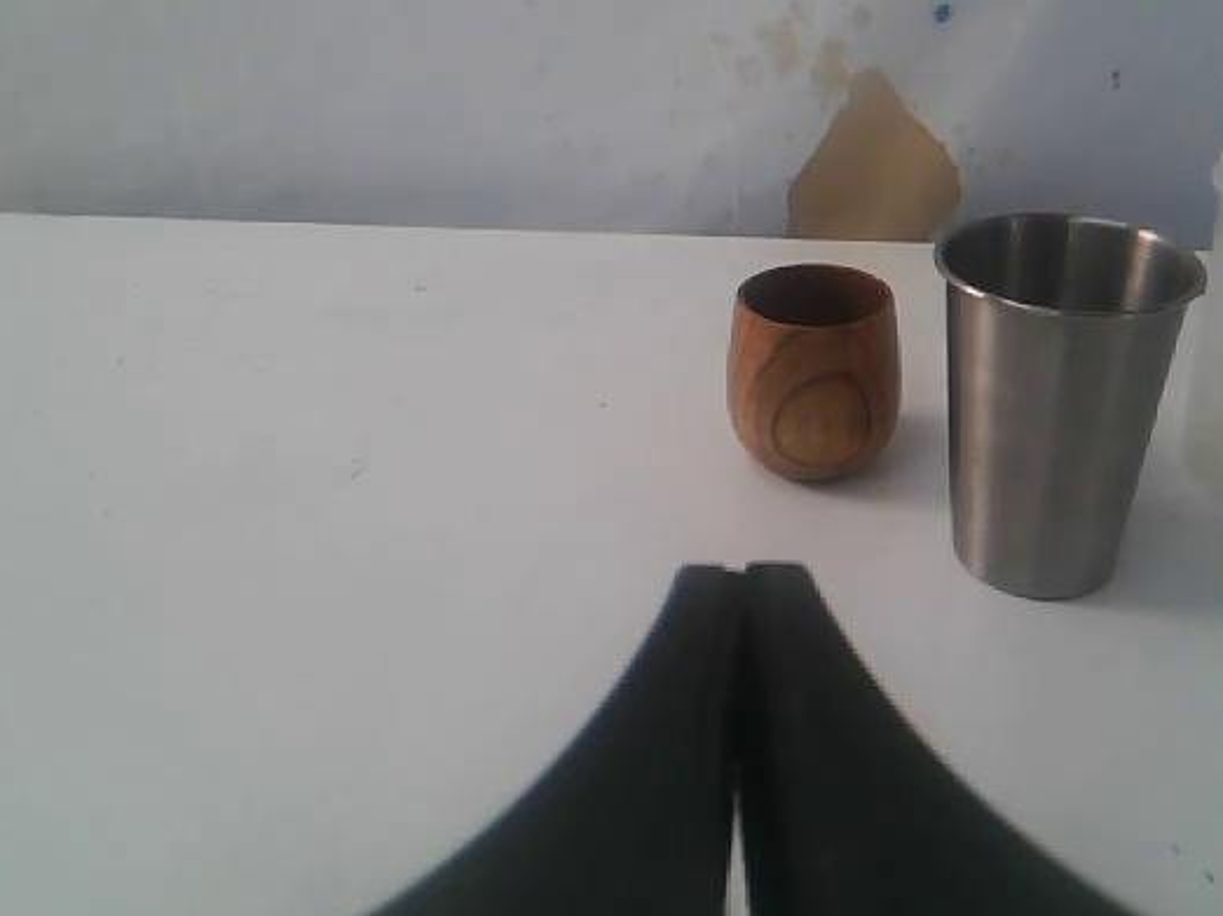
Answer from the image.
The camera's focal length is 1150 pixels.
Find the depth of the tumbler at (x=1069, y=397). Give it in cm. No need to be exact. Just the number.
38
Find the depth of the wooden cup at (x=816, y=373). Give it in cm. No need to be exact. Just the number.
46
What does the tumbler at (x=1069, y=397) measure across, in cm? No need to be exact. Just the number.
7
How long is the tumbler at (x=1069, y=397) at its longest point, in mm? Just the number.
141
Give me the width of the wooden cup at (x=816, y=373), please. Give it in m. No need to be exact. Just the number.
0.07
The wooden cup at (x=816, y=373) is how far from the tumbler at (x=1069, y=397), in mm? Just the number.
112
